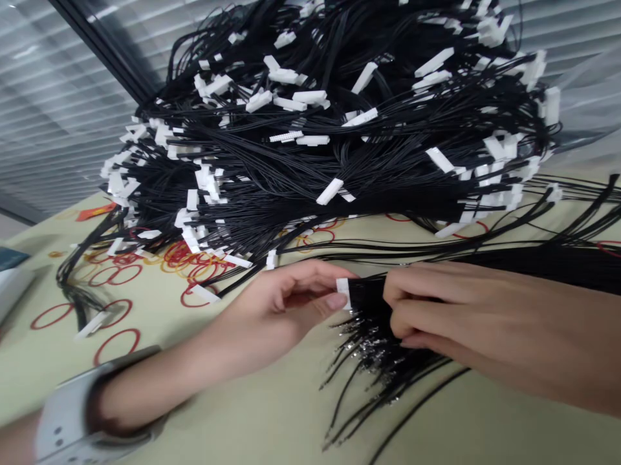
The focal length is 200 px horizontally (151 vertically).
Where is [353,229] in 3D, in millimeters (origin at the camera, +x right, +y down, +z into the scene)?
(52, -5, 242)

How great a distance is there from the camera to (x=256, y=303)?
0.409 feet

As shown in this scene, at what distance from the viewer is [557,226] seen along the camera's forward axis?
18.8 centimetres

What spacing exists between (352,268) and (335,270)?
0.049m

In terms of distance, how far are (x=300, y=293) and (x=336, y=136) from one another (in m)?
0.202

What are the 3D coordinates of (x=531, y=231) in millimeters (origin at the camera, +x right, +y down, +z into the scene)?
(210, -1, 189)

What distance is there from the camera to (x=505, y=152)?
18.0cm

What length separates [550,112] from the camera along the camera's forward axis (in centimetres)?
14.1

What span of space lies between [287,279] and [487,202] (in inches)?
8.32

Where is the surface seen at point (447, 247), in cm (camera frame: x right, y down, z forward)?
(13.3, 1.9, 19.4)

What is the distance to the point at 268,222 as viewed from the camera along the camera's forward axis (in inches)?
8.72

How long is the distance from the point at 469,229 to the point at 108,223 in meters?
0.433

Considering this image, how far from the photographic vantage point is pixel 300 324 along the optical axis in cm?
11.8

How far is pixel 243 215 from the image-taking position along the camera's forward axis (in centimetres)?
21.1

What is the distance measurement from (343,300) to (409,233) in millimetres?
127

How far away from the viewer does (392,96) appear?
17.8 centimetres

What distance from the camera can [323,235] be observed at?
0.795 feet
